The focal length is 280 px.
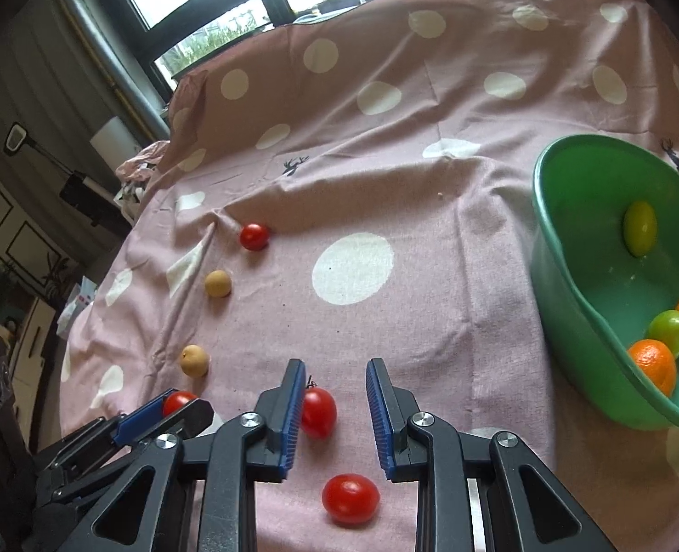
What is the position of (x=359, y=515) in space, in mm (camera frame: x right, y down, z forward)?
(10, 117, 102)

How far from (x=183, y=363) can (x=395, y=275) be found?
0.18m

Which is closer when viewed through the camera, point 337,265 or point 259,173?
point 337,265

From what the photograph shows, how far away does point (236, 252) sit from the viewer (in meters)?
0.29

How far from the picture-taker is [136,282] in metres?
0.34

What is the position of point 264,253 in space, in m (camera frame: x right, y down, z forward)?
(-0.075, -0.023, 0.277)

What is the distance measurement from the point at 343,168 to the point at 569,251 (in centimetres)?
22.4

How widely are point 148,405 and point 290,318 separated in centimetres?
12.6

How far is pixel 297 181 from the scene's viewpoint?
0.28 metres

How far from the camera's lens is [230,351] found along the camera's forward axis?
0.713 ft

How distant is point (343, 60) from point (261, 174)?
0.26 metres

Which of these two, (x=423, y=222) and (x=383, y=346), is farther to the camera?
(x=423, y=222)

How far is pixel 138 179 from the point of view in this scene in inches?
22.15

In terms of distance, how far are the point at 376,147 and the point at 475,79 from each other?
220 millimetres

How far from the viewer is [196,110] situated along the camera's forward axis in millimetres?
486

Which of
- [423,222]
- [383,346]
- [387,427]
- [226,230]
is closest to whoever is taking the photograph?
[387,427]

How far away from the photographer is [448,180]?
22.2cm

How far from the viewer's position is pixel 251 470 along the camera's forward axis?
0.06m

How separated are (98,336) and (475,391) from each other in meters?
0.45

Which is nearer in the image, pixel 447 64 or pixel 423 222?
pixel 423 222

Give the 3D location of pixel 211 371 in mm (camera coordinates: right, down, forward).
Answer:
(-108, 79, 212)

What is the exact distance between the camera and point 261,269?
10.43 inches

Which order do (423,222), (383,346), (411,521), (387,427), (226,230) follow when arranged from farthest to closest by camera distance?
1. (226,230)
2. (423,222)
3. (383,346)
4. (411,521)
5. (387,427)
